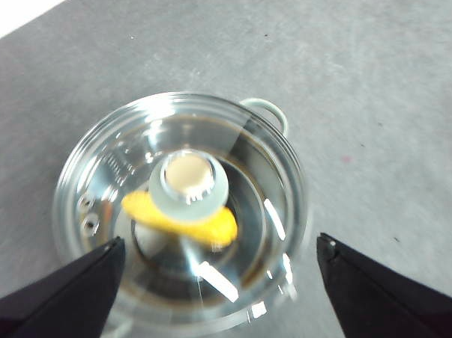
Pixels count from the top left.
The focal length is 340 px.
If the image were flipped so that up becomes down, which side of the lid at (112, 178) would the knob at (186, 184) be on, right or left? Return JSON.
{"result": "right"}
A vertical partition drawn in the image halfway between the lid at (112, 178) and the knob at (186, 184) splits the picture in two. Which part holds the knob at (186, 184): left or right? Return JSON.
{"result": "right"}
